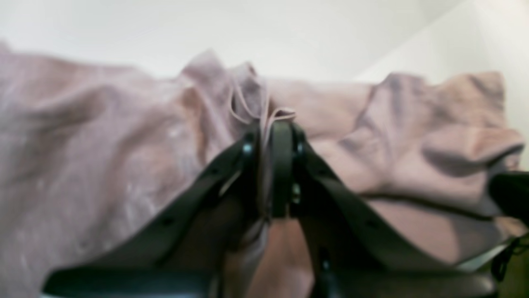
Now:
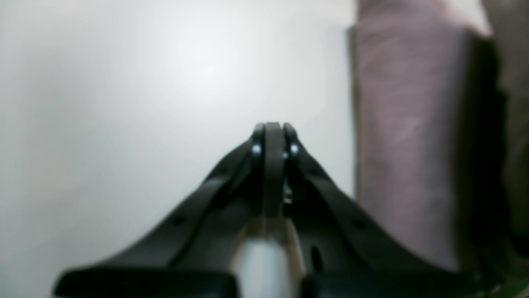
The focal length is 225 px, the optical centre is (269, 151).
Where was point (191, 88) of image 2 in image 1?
out of view
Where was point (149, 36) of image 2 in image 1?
out of view
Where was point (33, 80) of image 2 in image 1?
out of view
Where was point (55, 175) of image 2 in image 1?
out of view
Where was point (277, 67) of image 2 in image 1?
out of view
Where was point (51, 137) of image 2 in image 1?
out of view
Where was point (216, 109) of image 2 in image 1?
out of view
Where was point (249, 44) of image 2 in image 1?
out of view
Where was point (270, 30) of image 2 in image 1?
out of view
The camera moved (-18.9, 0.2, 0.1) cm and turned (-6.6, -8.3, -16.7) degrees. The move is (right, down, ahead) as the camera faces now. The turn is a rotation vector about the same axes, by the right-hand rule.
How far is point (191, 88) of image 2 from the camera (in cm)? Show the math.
In image 1: out of view, so can't triangulate
Depth by eye ≈ 11.9 cm
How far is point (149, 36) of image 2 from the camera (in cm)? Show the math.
In image 1: out of view, so can't triangulate
Depth by eye ≈ 11.8 cm
